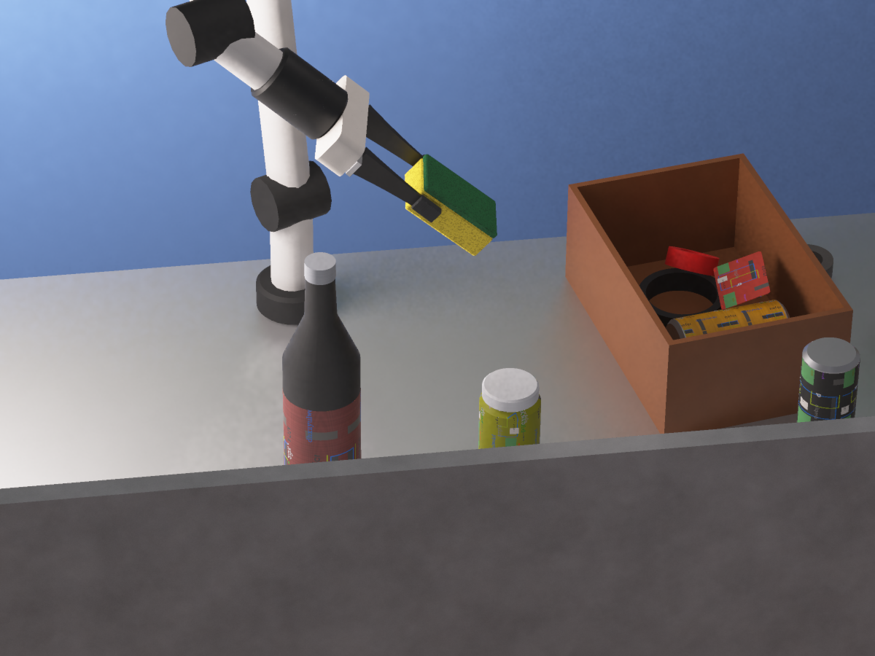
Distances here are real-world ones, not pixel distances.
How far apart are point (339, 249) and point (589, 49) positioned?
39.2 centimetres

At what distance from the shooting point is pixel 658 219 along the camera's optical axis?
4142mm

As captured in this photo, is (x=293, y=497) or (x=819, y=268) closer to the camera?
(x=293, y=497)

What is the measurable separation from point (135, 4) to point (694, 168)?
690 mm

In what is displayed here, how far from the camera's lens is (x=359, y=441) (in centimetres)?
377.1

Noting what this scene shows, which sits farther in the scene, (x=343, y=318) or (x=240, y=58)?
(x=343, y=318)

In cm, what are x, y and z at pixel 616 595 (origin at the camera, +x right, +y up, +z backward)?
(15.0, -22.5, -322.3)

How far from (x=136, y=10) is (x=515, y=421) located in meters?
0.844

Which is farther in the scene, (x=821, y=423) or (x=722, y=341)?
(x=722, y=341)

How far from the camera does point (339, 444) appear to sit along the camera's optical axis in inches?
147.42

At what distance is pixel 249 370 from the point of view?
401.6 centimetres

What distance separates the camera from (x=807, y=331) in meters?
3.904

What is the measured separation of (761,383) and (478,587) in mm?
803

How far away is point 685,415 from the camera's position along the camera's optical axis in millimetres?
3917

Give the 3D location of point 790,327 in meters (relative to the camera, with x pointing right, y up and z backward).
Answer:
(0.357, 0.000, -3.893)

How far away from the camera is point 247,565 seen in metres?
3.147

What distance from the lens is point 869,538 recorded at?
10.583ft
